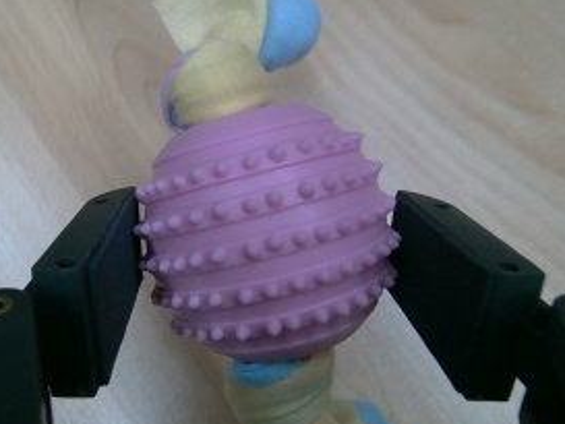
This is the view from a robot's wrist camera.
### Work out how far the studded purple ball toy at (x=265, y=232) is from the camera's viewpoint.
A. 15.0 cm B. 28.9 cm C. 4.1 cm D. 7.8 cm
D

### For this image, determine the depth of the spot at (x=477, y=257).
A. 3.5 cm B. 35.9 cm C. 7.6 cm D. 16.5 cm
C

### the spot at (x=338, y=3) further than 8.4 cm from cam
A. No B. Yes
B

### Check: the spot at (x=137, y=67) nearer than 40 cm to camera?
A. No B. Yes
B

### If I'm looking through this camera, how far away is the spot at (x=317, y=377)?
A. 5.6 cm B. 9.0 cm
B

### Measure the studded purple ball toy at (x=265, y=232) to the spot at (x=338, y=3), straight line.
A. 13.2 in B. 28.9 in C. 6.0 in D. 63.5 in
C

